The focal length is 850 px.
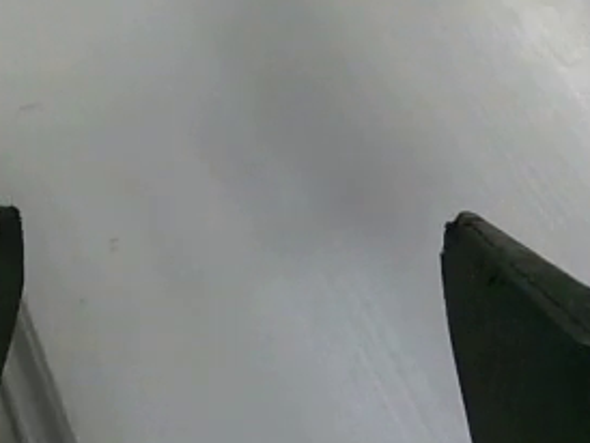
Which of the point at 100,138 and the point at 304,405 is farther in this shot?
the point at 100,138

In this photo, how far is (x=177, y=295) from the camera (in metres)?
0.475

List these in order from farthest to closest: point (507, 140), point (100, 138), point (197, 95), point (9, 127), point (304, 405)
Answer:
1. point (9, 127)
2. point (100, 138)
3. point (197, 95)
4. point (304, 405)
5. point (507, 140)

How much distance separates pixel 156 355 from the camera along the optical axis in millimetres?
479

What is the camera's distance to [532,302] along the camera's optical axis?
0.103 metres

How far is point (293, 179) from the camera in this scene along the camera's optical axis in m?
0.438

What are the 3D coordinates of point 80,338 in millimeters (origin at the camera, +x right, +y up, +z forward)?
(-129, -70, 514)

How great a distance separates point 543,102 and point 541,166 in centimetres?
2.8

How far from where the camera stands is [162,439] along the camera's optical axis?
0.472 m

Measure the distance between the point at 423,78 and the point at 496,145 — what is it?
1.96 inches

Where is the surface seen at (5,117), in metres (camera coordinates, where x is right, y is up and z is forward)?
(-0.201, 0.072, 0.574)

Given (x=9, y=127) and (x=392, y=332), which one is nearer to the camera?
(x=392, y=332)

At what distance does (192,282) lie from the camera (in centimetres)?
47.0

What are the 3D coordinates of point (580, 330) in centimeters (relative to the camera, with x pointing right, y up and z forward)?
(3.1, -1.1, 9.4)

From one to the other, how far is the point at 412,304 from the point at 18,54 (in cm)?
33.9

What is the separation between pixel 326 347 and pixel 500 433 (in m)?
0.303

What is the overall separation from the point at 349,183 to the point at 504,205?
0.259 feet

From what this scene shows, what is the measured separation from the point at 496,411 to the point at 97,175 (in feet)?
1.401

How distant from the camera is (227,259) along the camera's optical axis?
45.7 cm

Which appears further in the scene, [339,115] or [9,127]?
[9,127]

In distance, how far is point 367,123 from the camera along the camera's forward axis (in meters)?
0.417

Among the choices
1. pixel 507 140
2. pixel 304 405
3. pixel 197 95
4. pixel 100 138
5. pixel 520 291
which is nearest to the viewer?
pixel 520 291

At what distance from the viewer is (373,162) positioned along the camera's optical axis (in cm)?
41.4
